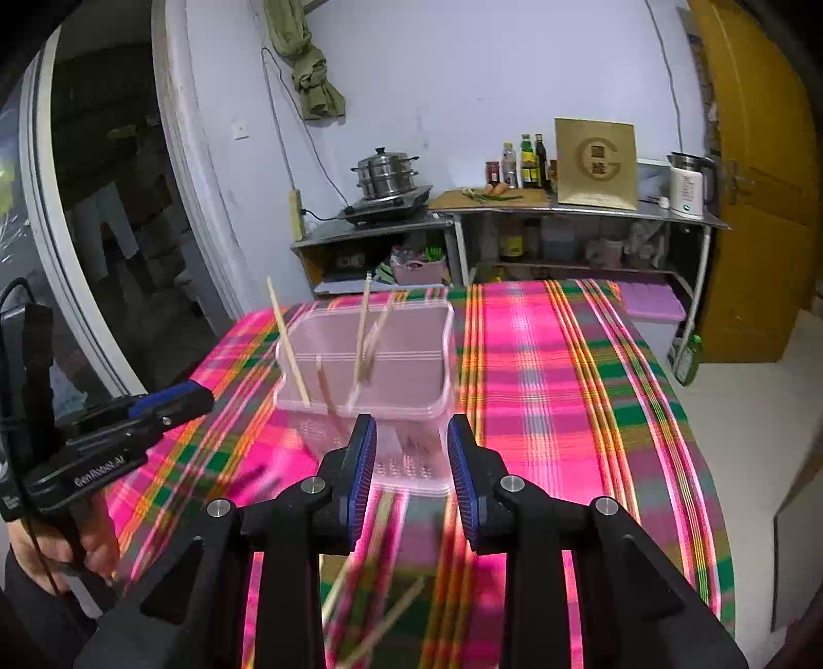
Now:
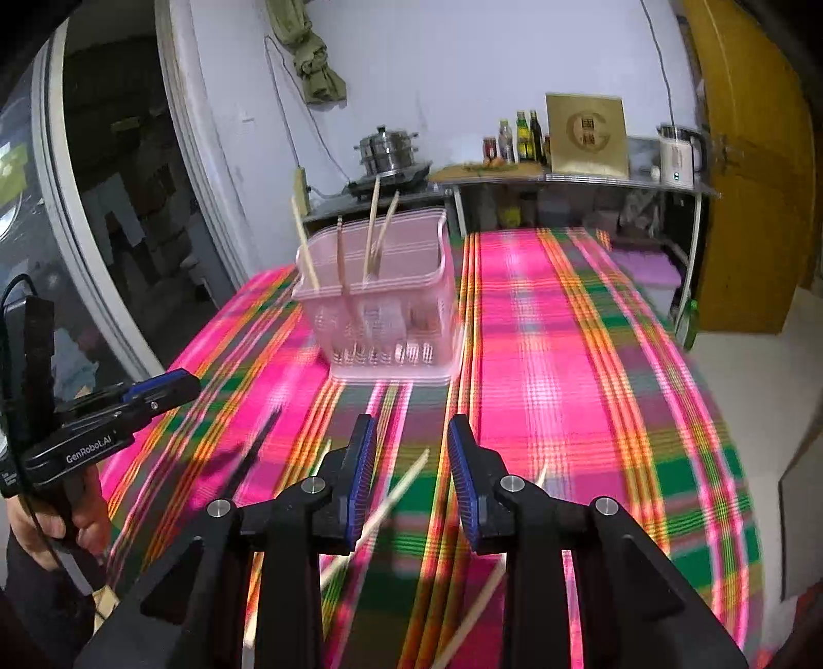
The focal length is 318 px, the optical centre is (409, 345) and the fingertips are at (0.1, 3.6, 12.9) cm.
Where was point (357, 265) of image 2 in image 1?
[347, 370]
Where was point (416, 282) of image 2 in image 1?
[416, 415]
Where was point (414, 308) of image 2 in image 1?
[411, 437]
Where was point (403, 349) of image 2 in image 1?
[398, 464]
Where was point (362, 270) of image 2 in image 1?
[352, 379]
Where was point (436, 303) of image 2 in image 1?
[438, 432]
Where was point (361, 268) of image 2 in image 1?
[351, 375]
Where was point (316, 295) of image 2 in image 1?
[300, 408]
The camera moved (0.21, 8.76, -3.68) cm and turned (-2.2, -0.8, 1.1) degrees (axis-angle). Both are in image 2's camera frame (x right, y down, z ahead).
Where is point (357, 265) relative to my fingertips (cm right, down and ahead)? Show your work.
Same point in image 1: (347, 370)
Lens distortion: small
Corrected for the turn = (347, 370) rotated by (2.2, 0.8, -1.1) degrees = (352, 359)
Parallax in y = 359 - 265 = 94 px
Pixels from centre = 359 - 345 = 14 px
Depth = (focal length × move down - pixels from centre × move ahead) / parallax = (318 × 8.76 - 14 × (-3.68)) / 94 = (2785.68 - (-51.52)) / 94 = 2837.2 / 94 = 30.2 cm
Right of the camera ≈ -5.2 cm
Down from the camera ≈ -7.8 cm
From the fingertips = (right, down, depth) - fingertips = (-5.2, -7.8, 30.2) - (0.1, 3.6, 12.9) = (-5.3, -11.4, 17.3) cm
Would closing now pinch that exact spot? no
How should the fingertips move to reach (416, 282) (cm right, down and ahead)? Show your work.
Same point in image 1: (416, 415)
Lens distortion: small
Corrected for the turn = (416, 415) rotated by (2.2, 0.8, -1.1) degrees = (422, 402)
Parallax in y = 402 - 282 = 120 px
Pixels from centre = 402 - 345 = 57 px
Depth = (focal length × move down - pixels from centre × move ahead) / parallax = (318 × 8.76 - 57 × (-3.68)) / 120 = (2785.68 - (-209.76)) / 120 = 2995.44 / 120 = 25.0 cm
Right of the camera = (x - centre x) × depth / focal length = (416 - 409) × 25.0 / 318 = 0.6 cm
Down from the camera = (y - centre y) × depth / focal length = (282 - 345) × 25.0 / 318 = -5.0 cm
From the fingertips = (right, down, depth) - fingertips = (0.6, -5.0, 25.0) - (0.1, 3.6, 12.9) = (0.5, -8.6, 12.1) cm
Would closing now pinch that exact spot? no
